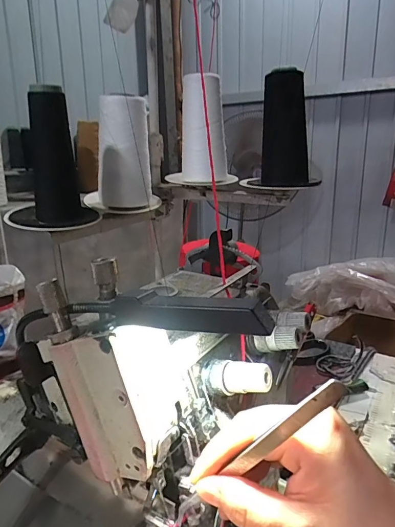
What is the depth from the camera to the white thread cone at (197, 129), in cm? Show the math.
Opposite edges: (197, 72), (196, 186)
Actual span across the line of sight ≈ 18.8 cm
Apparent span = √((197 - 196)² + (186 - 72)²) = 114 px
Focal length ≈ 380 px
Distance = focal length · actual span / apparent span = 380 · 18.8 / 114 = 62.7 cm
